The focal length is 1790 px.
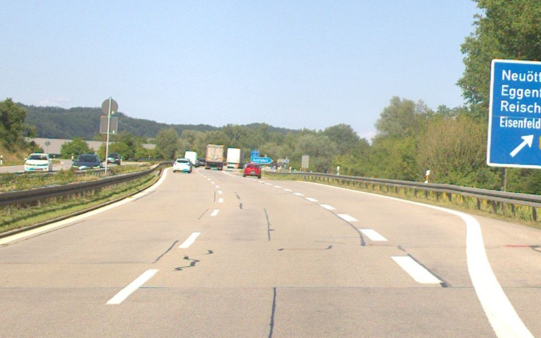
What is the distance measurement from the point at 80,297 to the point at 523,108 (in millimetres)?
44727

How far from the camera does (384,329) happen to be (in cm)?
1628

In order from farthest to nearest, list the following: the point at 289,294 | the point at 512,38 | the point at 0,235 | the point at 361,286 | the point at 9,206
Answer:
the point at 512,38 > the point at 9,206 > the point at 0,235 > the point at 361,286 > the point at 289,294

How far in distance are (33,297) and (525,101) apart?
45.2 metres

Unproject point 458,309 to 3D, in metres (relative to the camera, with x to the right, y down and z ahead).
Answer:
(1.93, 1.43, 18.38)

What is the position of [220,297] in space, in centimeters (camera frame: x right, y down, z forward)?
(-56, 143, 1999)

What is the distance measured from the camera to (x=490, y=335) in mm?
15541

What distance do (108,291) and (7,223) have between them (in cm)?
1636

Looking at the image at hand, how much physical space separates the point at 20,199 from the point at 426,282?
1909cm

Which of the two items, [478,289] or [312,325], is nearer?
[312,325]

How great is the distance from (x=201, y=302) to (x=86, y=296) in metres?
1.54

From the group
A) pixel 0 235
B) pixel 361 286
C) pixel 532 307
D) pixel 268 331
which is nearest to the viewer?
pixel 268 331

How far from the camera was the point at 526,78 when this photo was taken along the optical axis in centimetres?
6326

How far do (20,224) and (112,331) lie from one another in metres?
22.0

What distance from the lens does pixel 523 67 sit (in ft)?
208

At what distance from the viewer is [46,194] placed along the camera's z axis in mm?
44148

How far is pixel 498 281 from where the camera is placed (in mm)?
22674

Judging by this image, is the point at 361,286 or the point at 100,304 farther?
the point at 361,286

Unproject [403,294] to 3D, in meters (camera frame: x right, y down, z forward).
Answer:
(1.50, 1.41, 20.25)

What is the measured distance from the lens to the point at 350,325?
16583mm

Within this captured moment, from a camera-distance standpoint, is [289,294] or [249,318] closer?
[249,318]

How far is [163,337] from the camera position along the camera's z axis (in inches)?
611

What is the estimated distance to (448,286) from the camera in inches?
853
